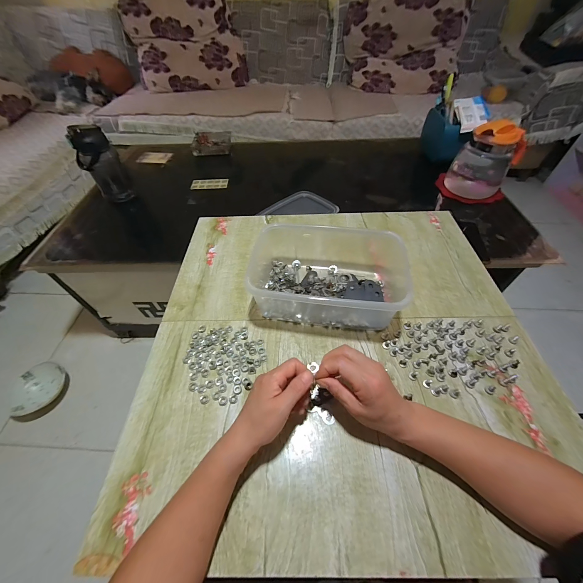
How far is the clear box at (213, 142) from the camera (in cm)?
109.3
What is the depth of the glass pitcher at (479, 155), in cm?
81.9
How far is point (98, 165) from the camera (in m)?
0.780
